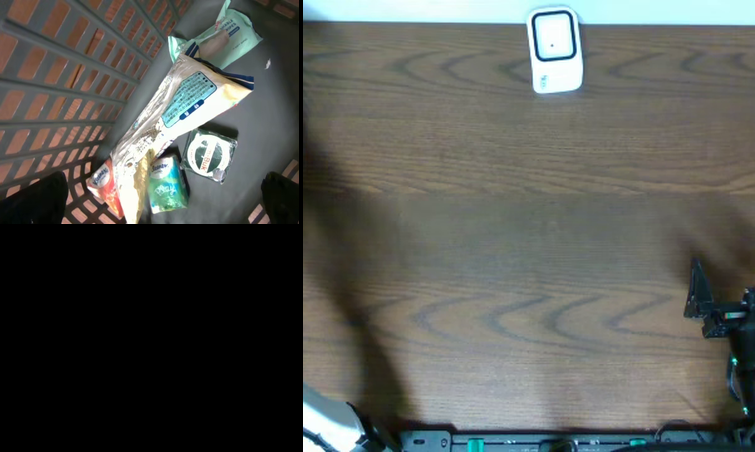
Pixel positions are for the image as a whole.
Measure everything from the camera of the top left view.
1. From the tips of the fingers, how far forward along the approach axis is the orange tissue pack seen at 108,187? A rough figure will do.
6 inches
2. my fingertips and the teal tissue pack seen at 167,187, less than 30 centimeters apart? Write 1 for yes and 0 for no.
1
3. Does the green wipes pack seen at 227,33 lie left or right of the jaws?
right
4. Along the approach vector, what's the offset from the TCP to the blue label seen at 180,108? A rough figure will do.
4 inches
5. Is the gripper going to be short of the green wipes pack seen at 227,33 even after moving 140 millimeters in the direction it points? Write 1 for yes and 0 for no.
1
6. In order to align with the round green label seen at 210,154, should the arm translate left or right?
right
